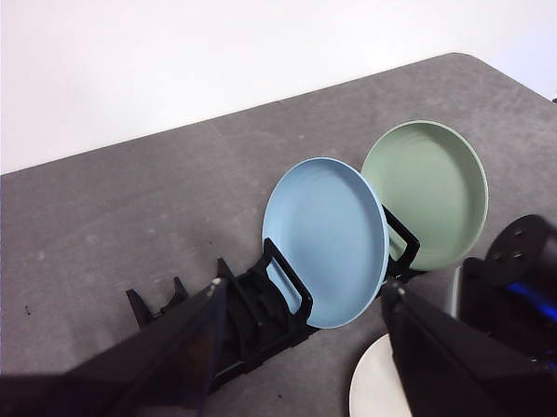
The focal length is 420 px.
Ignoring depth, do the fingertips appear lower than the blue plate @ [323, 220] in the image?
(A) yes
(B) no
(A)
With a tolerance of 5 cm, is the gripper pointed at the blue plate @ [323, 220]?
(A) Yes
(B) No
(B)
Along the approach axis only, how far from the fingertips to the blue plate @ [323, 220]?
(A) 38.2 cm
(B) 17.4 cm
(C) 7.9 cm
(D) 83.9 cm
(A)
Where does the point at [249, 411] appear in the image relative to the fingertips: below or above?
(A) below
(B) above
(A)
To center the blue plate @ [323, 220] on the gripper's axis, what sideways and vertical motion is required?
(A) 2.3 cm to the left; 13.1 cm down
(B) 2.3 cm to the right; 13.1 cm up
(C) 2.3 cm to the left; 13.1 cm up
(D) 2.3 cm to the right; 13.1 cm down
(D)
